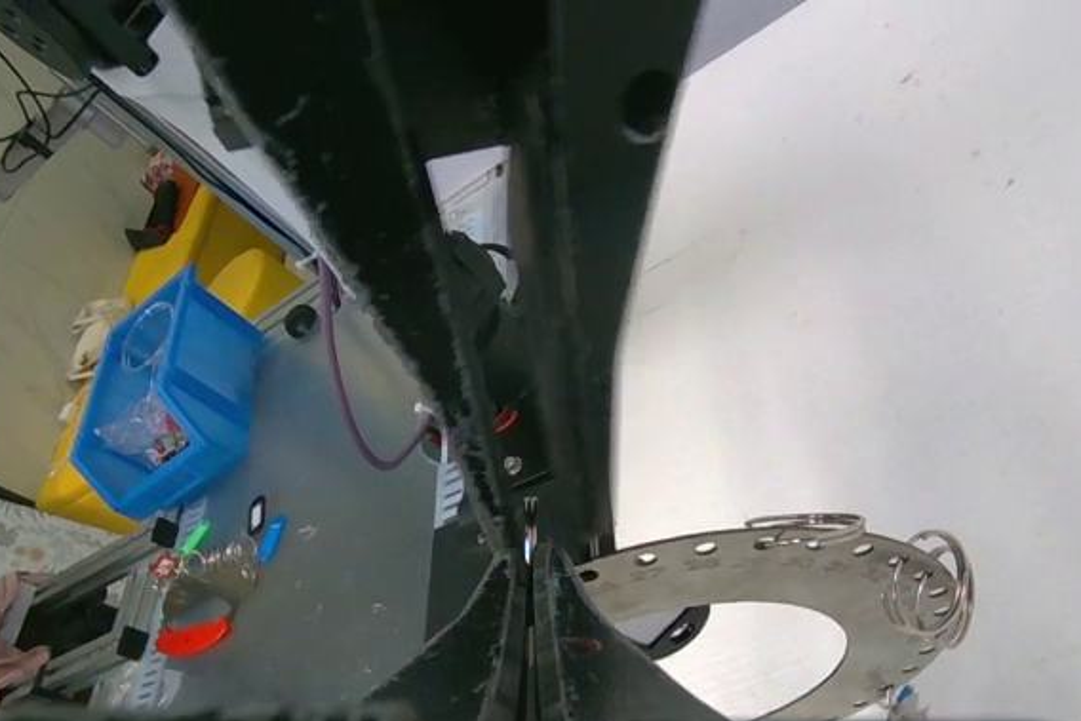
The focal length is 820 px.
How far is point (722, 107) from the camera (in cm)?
65.2
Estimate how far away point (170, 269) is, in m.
2.86
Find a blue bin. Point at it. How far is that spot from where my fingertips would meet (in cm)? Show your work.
Where the fingertips would meet: at (532, 562), depth ≈ 14.9 cm
Blue bin: at (183, 350), depth ≈ 84.2 cm
Ahead = object depth - fingertip depth = 84.2 - 14.9 = 69.3 cm
Right of the fingertips ≈ -36.5 cm
Down from the fingertips ≈ -13.4 cm
Distance = √(ahead² + right² + down²) = √(69.3² + (-36.5)² + (-13.4)²) = 79.5 cm
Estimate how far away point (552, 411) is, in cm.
13.9
